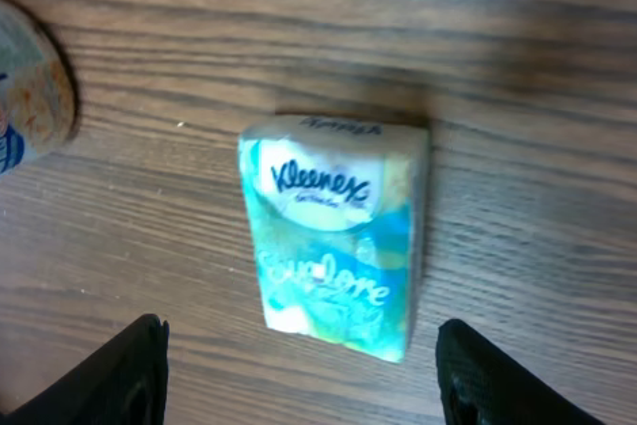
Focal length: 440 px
(1) Does the teal packet have a width larger than 100 millimeters?
Solution: Nope.
(2) Length of the teal packet (longest side)? No need to be exact. Use a full sentence.
Solution: The estimated length of the teal packet is 73 millimeters.
